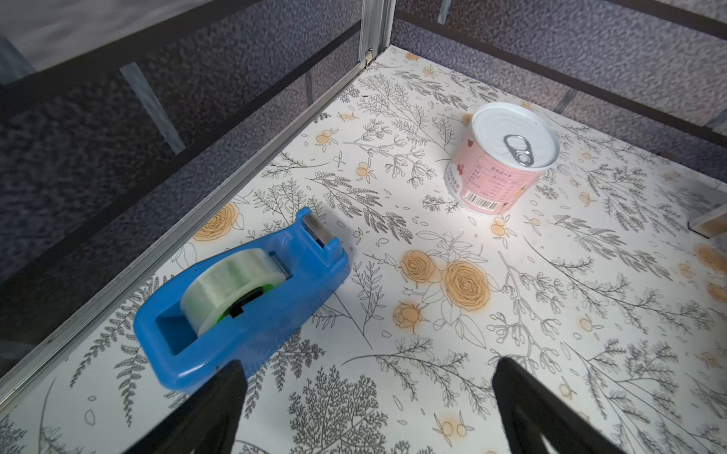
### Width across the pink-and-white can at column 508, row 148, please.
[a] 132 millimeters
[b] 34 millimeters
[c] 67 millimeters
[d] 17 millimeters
[c] 67 millimeters

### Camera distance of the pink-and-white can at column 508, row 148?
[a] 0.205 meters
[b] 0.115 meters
[a] 0.205 meters

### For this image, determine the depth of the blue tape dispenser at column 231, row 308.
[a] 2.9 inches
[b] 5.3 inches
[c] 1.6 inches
[b] 5.3 inches

